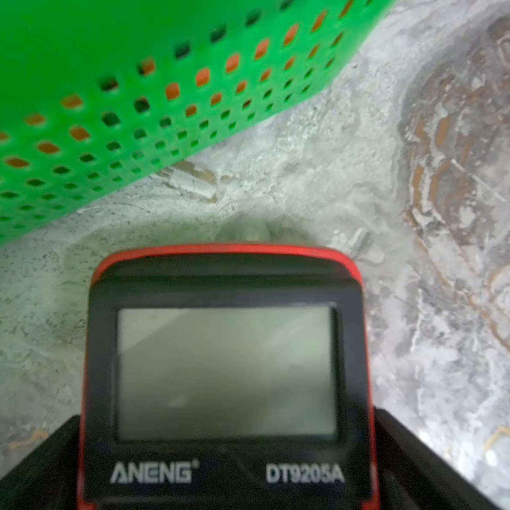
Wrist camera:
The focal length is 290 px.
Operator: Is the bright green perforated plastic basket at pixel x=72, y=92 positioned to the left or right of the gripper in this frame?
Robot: Left.
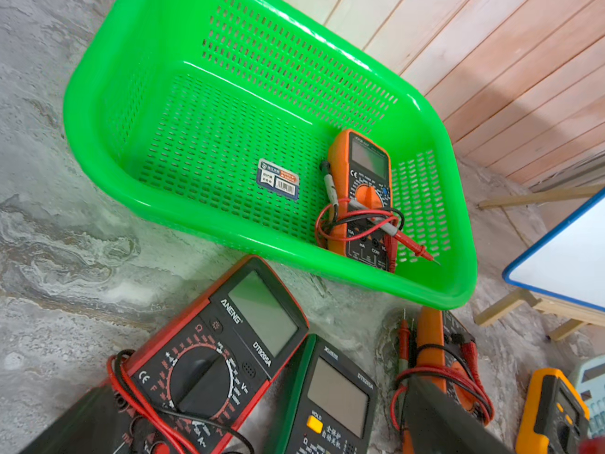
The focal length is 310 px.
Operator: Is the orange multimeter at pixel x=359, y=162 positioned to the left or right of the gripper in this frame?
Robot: Right.
